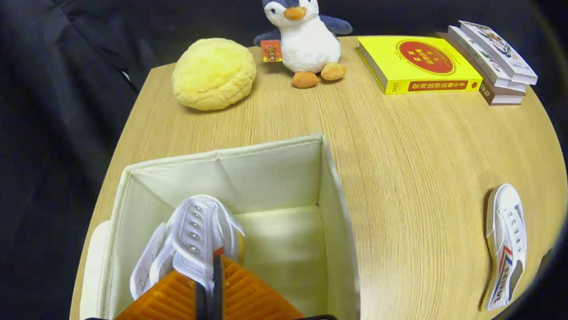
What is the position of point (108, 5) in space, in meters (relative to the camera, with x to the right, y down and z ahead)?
(-0.493, -0.569, 0.504)

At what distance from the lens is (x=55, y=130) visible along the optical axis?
1.927ft

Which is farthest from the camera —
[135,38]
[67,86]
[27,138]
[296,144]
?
[135,38]

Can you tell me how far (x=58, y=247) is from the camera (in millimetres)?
524

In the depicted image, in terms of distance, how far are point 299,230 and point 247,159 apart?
0.147 m

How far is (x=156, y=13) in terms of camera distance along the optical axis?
1.887ft

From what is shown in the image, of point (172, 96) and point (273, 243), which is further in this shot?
point (172, 96)

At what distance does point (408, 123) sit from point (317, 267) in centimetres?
29.8

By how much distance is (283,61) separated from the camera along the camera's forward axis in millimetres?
451

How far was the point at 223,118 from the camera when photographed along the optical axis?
456 mm

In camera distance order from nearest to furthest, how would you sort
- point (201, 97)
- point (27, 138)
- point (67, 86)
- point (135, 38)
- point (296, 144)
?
point (296, 144) < point (201, 97) < point (27, 138) < point (67, 86) < point (135, 38)

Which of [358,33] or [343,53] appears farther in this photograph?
[358,33]

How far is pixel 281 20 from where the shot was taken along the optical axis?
376mm

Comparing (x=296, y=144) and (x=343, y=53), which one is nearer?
(x=296, y=144)

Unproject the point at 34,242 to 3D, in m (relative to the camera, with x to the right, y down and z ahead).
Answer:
(-0.697, 0.299, 0.433)

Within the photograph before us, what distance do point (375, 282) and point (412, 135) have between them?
0.851 feet

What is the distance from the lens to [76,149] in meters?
0.669

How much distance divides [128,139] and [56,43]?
0.501 metres

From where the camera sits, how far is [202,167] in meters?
0.216

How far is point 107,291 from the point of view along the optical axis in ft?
0.482

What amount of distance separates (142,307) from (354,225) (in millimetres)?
288

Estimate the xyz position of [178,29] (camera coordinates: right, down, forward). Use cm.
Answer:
(-29.6, -46.8, 64.0)

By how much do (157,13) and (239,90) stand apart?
1.596 ft
